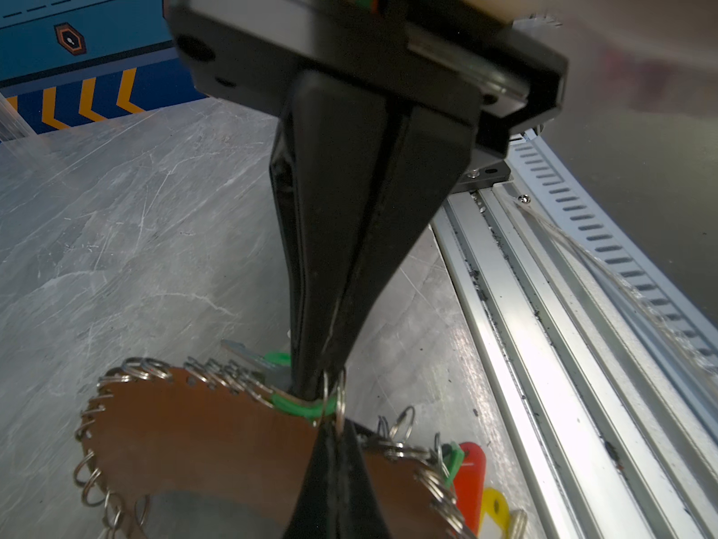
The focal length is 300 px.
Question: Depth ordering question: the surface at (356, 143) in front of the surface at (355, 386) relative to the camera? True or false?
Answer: True.

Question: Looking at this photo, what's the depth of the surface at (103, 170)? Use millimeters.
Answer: 397 mm.

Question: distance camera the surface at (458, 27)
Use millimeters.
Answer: 73 mm.

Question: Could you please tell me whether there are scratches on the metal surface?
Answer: Yes, there are.

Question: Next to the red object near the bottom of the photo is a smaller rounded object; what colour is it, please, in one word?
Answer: Yellow

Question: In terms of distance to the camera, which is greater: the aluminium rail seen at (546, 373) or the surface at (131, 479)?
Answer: The aluminium rail seen at (546, 373).

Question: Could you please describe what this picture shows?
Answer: A black robotic gripper is holding a brown sheet edged with metal wire loops and green pieces above a scratched metal surface, with metal rails on the right.

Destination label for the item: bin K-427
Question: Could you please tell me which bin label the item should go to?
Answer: The item should go to bin K-427.

